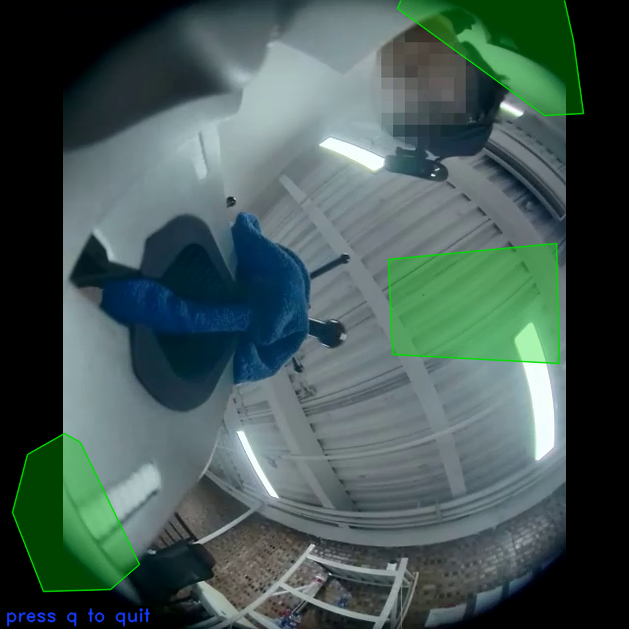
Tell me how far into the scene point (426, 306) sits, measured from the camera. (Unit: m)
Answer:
1.27 m
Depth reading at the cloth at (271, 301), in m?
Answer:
0.09 m
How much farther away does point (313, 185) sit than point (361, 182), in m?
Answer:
0.45 m
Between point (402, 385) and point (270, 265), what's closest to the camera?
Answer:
point (270, 265)
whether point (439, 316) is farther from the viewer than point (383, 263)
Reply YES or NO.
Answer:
NO
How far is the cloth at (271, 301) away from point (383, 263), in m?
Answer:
1.70 m
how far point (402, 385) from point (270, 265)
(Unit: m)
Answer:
1.69 m
